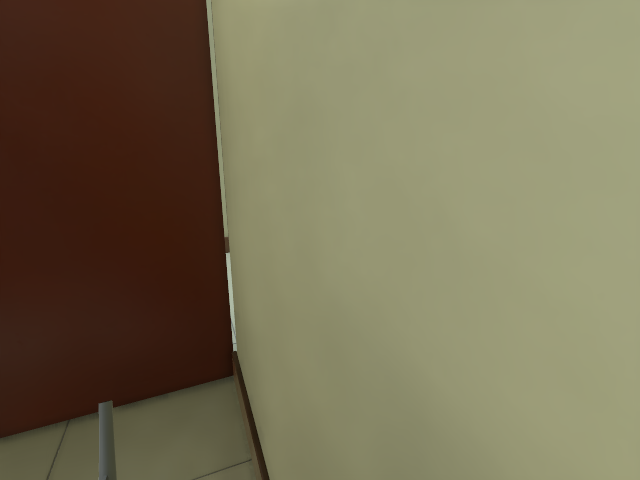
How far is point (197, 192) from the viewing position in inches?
31.82

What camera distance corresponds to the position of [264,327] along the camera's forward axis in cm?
51.1

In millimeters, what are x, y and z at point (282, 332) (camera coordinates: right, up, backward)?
(-45, -112, -401)

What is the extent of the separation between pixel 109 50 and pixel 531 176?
0.825m

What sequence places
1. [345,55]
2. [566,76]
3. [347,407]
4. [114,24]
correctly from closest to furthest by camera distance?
[566,76] → [345,55] → [347,407] → [114,24]

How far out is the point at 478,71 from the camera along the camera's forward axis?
0.350 ft

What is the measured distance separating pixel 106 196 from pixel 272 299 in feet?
1.756

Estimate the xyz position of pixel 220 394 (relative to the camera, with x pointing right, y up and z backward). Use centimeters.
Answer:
(-28.3, -44.0, -94.6)

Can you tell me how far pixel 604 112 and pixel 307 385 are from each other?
31.2 centimetres

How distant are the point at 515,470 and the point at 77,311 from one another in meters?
0.925

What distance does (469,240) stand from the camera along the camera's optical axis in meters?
0.117

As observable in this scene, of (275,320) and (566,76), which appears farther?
(275,320)

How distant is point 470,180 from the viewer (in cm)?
11.4

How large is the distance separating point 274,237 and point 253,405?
518 millimetres

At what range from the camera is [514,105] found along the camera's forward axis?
0.096 metres

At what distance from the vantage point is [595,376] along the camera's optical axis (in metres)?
0.084

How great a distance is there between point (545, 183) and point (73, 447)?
42.14 inches

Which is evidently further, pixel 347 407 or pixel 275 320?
pixel 275 320

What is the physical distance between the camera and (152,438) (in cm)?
80.9

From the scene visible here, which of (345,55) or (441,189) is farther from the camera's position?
(345,55)

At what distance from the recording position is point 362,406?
0.700 feet

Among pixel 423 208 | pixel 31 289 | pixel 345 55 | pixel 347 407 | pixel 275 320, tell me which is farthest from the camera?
pixel 31 289

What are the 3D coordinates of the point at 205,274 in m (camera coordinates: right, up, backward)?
(-0.302, -0.091, -0.877)
